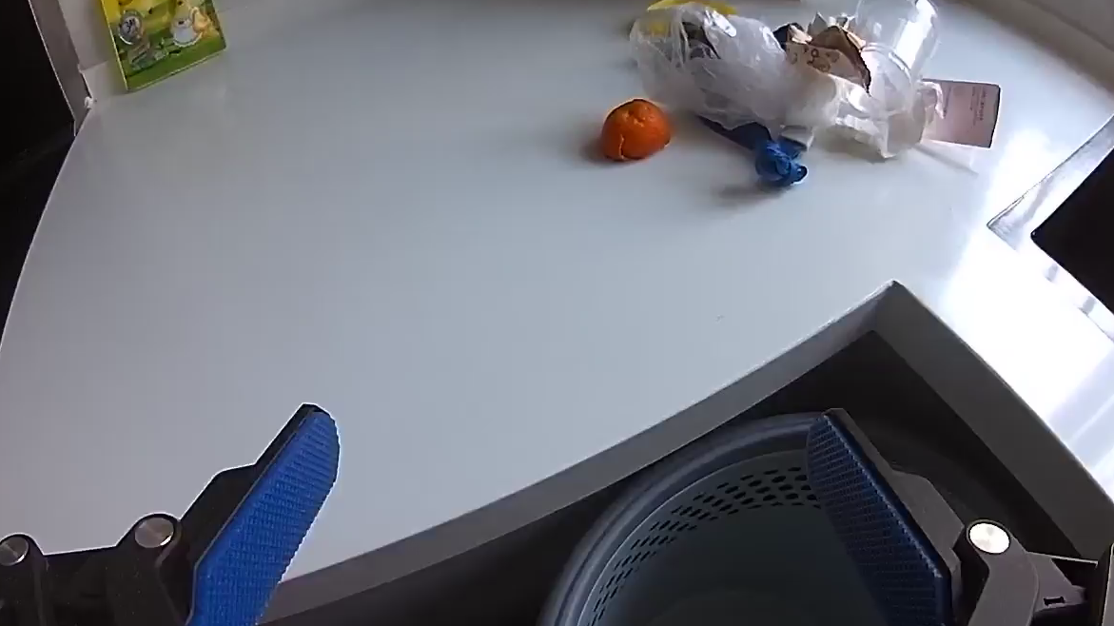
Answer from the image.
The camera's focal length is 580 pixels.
**Moving sideways, through which edge could the yellow-green pouch leave the frame after the shorter trip: right or left? Return JSON.**
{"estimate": "left"}

**With col = int(2 * x / width), which index would the yellow-green pouch get, column 0 or column 1? Return JSON.**
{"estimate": "column 0"}

**Cropping steadily from the right border, which object starts losing pixels first: the orange peel or the pink card at (967, 114)? Return JSON.**
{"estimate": "the pink card"}

**If the orange peel is to end up where the pink card at (967, 114) is now, must it go left or right in the camera view? Return JSON.**
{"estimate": "right"}

